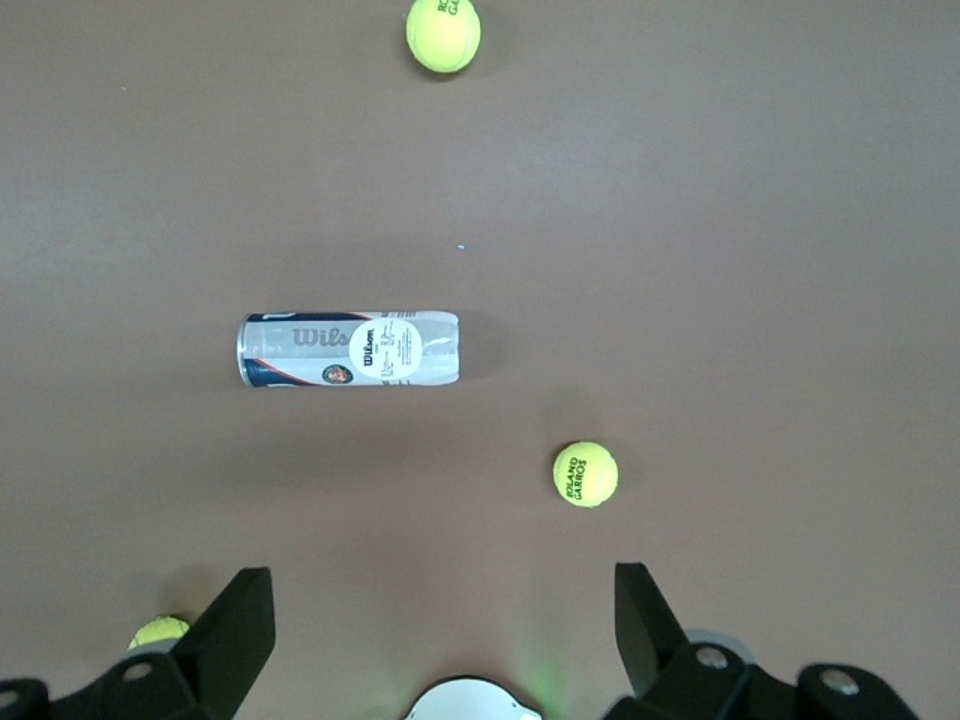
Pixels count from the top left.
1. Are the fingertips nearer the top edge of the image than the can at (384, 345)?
No.
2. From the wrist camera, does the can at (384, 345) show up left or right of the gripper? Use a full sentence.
To line up with the can at (384, 345), the gripper must shift left.
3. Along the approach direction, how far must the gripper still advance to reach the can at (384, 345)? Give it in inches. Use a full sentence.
Along the gripper's pointing direction, the can at (384, 345) lies ahead of the fingertips by 15.7 inches.
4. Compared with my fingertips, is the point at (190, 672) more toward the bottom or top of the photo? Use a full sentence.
The point at (190, 672) is nearer the bottom of the photo than the fingertips.
